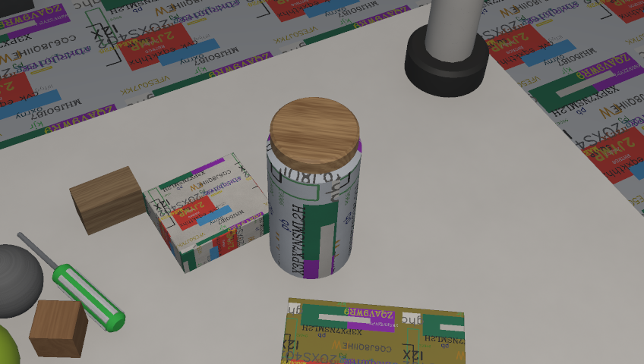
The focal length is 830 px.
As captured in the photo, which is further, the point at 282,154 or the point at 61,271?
the point at 61,271

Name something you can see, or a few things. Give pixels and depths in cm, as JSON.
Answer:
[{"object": "screwdriver", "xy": [83, 292], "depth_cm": 64.6}, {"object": "box", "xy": [208, 211], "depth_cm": 68.5}]

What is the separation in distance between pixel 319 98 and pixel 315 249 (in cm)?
12.0

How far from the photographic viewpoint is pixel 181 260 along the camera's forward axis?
2.197ft

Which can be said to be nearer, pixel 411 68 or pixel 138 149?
pixel 138 149

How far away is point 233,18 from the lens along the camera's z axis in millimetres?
2057

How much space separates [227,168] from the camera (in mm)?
714

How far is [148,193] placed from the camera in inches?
27.36

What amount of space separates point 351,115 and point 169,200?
0.190 m

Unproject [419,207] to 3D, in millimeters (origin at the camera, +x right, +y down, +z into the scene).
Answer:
(86, 22, 731)

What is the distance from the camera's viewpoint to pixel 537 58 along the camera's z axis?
200.0 cm

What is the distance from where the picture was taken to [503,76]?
2.747 ft

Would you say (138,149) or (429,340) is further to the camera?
(138,149)

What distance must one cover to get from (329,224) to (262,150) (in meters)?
0.171

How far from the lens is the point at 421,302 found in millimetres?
671

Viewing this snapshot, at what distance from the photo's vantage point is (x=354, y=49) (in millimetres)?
855

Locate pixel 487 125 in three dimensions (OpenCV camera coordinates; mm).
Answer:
(159, -54, 794)

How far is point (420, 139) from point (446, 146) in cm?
2.6
